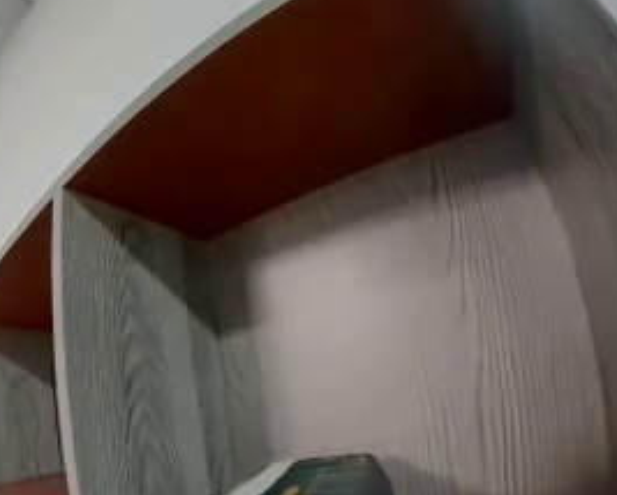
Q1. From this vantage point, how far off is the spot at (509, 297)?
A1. approx. 185mm

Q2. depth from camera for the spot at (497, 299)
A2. approx. 187mm

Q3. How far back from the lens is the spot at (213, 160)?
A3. approx. 206mm

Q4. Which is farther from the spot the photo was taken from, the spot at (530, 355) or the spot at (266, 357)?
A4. the spot at (266, 357)

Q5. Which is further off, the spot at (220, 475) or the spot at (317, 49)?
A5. the spot at (220, 475)

